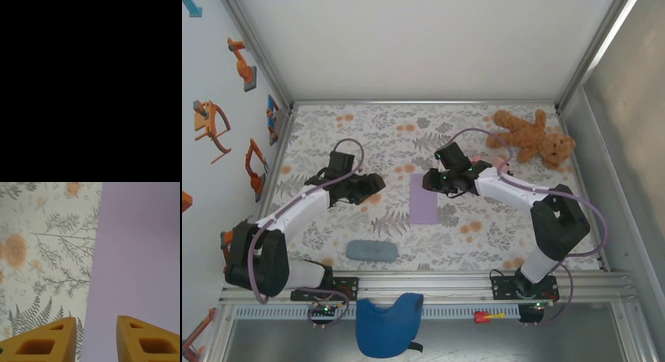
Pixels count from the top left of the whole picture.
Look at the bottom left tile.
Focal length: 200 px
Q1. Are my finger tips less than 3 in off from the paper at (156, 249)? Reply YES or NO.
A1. NO

